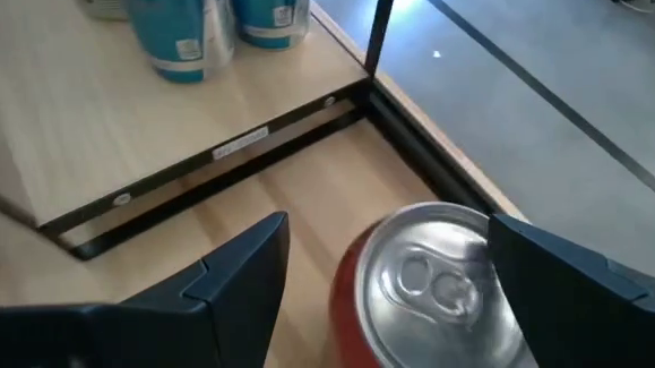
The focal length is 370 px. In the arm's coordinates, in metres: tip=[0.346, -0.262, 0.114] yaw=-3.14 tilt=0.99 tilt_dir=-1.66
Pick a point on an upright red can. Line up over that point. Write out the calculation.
Upright red can: at (430, 283)
Where the gripper would land: (394, 238)
Gap right in the image ~ 0.012 m
Gap up in the image ~ -0.012 m
Image right, in the arm's axes = (cos(yaw), sin(yaw)) = (cos(-3.14), sin(-3.14)) = (-1.000, -0.002)
Image up, in the arm's axes = (-sin(yaw), cos(yaw)) = (0.002, -1.000)
Move = gap right * image right + gap up * image up = 0.012 * (-1.000, -0.002) + (-0.012) * (0.002, -1.000) = (-0.012, 0.012) m
Target = tip + move = (0.346, -0.262) + (-0.012, 0.012) = (0.334, -0.250) m
Length of the move = sqrt((-0.012)**2 + 0.012**2) = 0.017 m
Lined up to begin with (within 0.02 m)? 0.017 < 0.02, so yes
